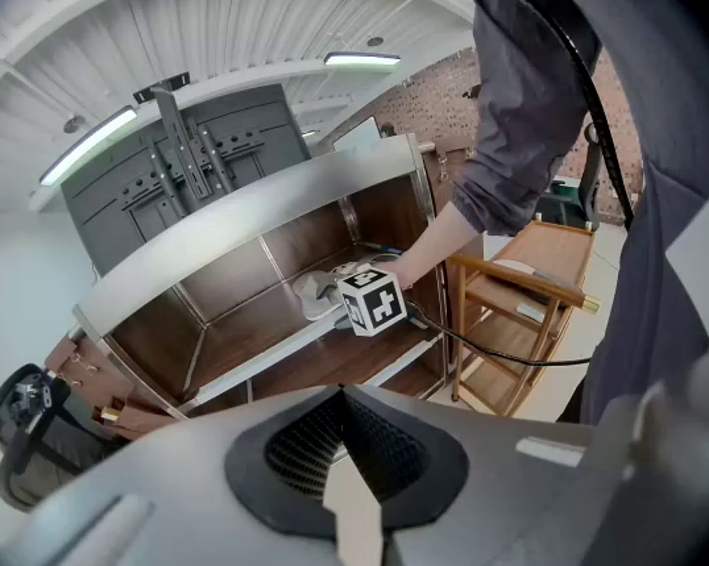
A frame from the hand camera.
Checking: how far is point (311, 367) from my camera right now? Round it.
72 centimetres.
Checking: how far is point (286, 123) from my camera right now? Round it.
82 centimetres.
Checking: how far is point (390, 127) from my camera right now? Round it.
255 centimetres.
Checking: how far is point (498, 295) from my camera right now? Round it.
49 centimetres.
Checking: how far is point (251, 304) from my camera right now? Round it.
68 centimetres.
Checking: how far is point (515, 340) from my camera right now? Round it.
55 centimetres.
